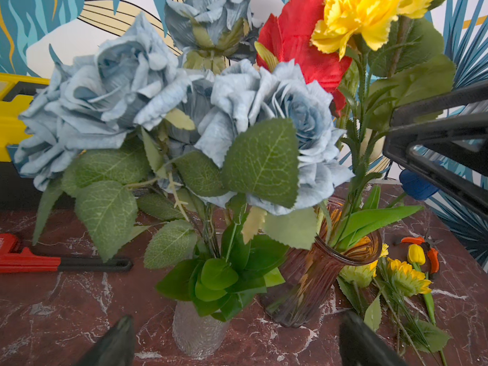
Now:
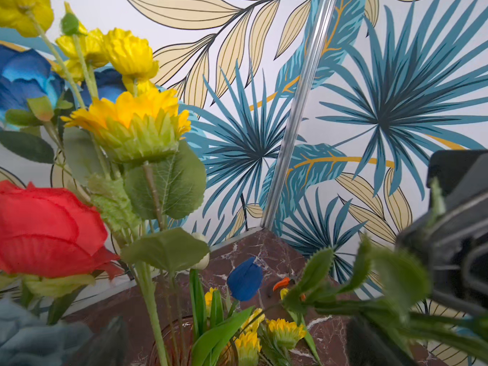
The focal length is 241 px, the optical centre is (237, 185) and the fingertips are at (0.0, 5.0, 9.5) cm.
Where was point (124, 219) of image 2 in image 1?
[359, 74]
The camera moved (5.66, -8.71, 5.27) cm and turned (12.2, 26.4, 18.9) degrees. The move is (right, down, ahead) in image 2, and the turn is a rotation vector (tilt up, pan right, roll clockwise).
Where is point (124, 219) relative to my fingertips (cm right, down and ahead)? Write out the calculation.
Match in image 1: (359, 74)
Lens distortion: small, but non-square pixels can throw off triangulation
Depth ≈ 20.3 cm
Right of the camera ≈ -9.6 cm
Down from the camera ≈ 2.7 cm
Offset = (right, down, depth) − fingertips = (-9.6, 2.7, 20.3) − (0.0, 5.0, 9.5) = (-9.6, -2.3, 10.8) cm
Between the fingers? no
